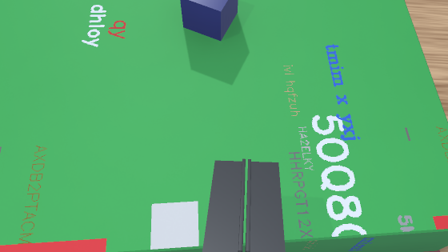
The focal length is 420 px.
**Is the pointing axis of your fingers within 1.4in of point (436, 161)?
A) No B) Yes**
A

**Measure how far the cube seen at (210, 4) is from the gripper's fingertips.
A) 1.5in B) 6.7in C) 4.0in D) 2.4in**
C

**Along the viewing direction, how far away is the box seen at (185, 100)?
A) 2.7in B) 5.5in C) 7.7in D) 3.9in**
C

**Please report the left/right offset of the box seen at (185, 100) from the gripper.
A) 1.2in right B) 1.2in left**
B

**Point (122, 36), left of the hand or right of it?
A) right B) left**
B

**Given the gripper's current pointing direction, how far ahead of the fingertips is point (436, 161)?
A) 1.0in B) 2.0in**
B

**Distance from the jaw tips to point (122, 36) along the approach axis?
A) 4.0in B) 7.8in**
A

